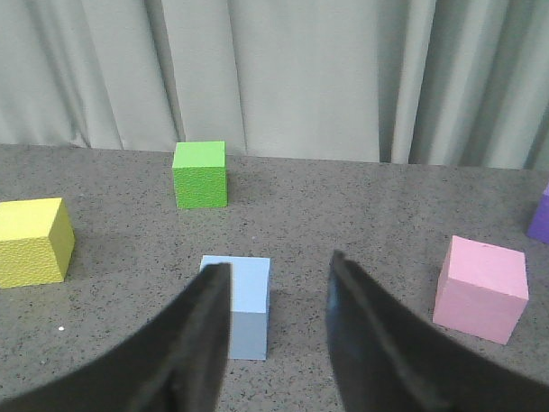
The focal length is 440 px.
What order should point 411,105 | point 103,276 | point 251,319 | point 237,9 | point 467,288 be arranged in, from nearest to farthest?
point 251,319
point 467,288
point 103,276
point 237,9
point 411,105

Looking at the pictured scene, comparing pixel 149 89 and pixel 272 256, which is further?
pixel 149 89

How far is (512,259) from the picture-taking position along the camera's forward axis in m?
0.40

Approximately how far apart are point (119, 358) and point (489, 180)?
2.066 ft

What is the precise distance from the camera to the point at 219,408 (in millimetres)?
348

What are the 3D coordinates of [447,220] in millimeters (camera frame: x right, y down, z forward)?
(210, 17, 538)

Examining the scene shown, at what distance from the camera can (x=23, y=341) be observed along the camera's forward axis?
39.3 cm

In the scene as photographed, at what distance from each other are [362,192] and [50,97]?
1.497 feet

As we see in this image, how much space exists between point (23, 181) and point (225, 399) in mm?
421

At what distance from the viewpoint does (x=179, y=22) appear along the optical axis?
53.3 cm

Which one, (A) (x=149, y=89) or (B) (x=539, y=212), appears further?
(A) (x=149, y=89)

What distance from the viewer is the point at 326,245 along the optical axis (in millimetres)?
498

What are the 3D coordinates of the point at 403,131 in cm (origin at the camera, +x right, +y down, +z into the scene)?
(18.3, -10.6, 62.3)

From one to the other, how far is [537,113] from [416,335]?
62.9cm

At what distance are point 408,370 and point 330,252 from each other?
42.1cm

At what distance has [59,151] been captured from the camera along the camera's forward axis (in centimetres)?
66.1

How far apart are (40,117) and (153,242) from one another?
30.2cm

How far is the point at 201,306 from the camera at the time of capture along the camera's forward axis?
0.09 meters

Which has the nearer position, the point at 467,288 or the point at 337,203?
the point at 467,288

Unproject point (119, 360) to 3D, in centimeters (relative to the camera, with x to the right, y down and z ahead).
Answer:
(-2.4, 2.4, 7.2)

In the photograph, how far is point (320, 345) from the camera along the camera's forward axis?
0.39 metres

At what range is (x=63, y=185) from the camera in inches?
23.16

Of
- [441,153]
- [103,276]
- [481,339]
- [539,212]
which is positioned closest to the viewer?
[481,339]
